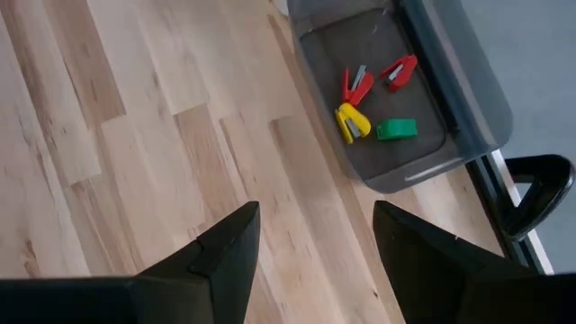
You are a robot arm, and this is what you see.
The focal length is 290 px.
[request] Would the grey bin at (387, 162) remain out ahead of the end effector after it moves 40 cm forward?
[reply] No.
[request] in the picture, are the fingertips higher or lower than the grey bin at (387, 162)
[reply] In the picture, the fingertips appear lower than the grey bin at (387, 162).
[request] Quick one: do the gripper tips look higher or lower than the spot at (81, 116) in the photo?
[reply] The gripper tips are lower in the photo.
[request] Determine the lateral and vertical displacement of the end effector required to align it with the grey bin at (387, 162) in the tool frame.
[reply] It's 8.9 cm right and 5.4 cm down.
